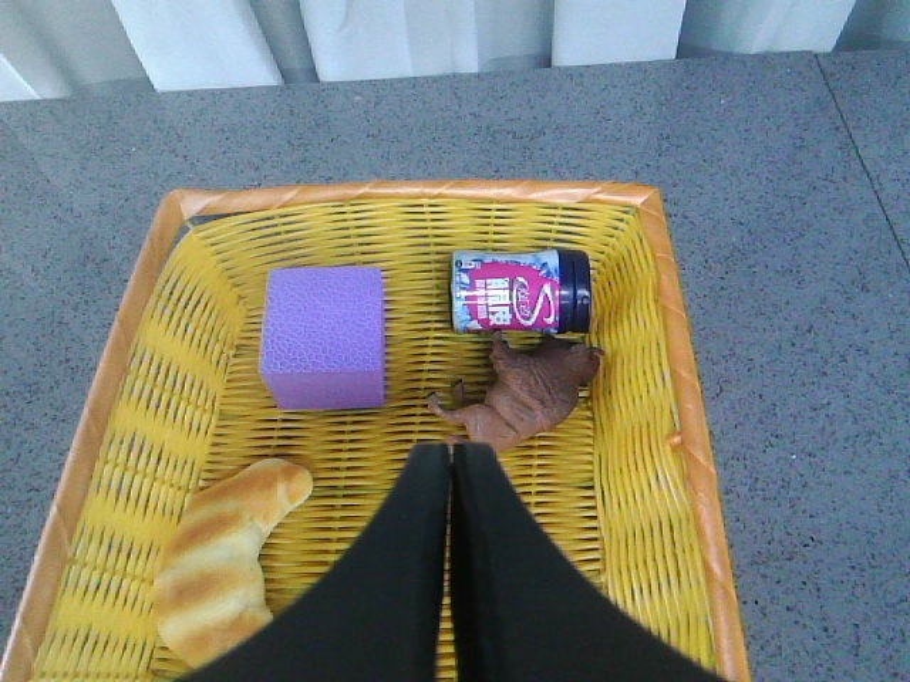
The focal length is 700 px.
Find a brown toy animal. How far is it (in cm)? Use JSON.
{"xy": [526, 392], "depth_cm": 37.1}
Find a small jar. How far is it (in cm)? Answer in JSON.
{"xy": [519, 291], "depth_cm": 38.7}
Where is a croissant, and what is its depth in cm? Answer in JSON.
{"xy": [229, 556], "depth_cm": 32.6}
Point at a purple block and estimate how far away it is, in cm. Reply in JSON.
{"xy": [326, 337], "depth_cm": 35.6}
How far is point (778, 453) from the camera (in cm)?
38.4
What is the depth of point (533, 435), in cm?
37.2
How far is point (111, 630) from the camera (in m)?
0.317
